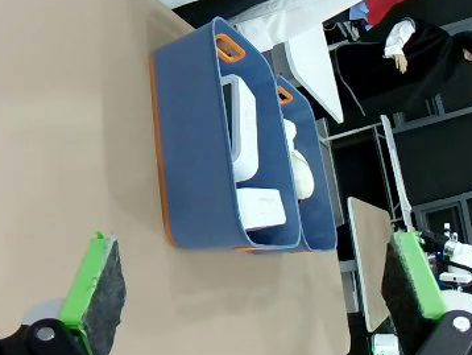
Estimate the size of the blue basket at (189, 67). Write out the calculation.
Real size ≈ 25.4 cm
Edge pixels: (207, 25), (235, 249)
Apparent size = √((235 - 207)² + (249 - 25)²) = 226 px
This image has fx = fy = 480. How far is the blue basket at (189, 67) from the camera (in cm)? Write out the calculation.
Distance = focal length × real size / apparent size = 480 × 25.4 / 226 = 53.9 cm
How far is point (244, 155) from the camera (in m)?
0.563
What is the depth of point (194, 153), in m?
0.515
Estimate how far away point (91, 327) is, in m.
0.104
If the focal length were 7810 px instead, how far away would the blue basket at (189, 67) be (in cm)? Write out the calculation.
Distance = focal length × real size / apparent size = 7810 × 25.4 / 226 = 877.8 cm
